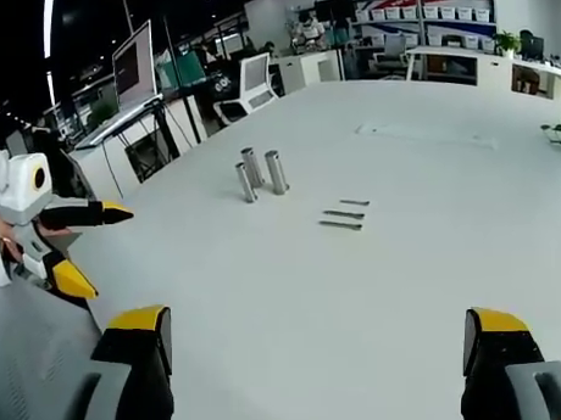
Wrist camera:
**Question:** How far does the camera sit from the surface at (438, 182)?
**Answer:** 31.6cm

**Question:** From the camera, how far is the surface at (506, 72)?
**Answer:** 158.4cm

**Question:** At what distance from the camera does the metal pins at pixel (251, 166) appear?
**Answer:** 40.4cm

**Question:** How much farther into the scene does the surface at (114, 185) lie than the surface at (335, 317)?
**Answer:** 146.6cm

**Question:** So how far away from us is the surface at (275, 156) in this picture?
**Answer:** 35.8cm

